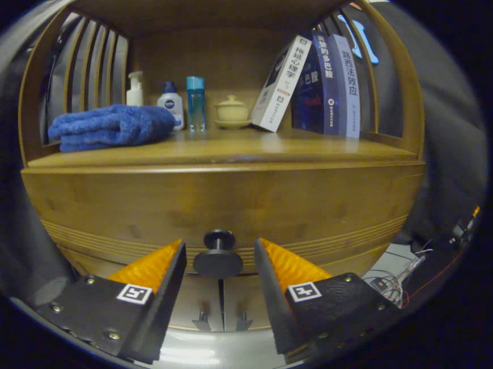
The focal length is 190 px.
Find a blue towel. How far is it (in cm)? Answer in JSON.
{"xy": [115, 126], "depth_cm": 19.1}
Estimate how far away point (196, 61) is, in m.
0.41
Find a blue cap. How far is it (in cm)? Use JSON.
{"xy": [196, 82], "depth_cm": 35.7}
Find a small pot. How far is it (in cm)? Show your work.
Pixel: (231, 107)
Edge pixels: (216, 109), (247, 107)
Apparent size = sqrt((247 - 216)**2 + (109 - 107)**2) = 31 px
Physical size ~ 6.4 cm
Distance from the camera = focal length * physical size / apparent size = 190 * 6.4 / 31 = 39.2 cm
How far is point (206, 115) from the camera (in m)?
0.46
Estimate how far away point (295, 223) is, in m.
0.16
